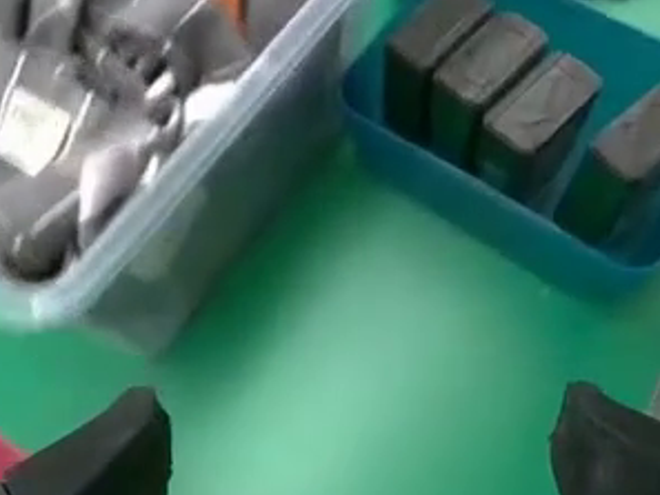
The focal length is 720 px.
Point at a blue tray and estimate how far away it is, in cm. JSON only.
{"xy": [601, 271], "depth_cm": 35.0}
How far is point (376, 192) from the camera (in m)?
0.431
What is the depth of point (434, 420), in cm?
38.3
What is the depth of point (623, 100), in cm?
41.4
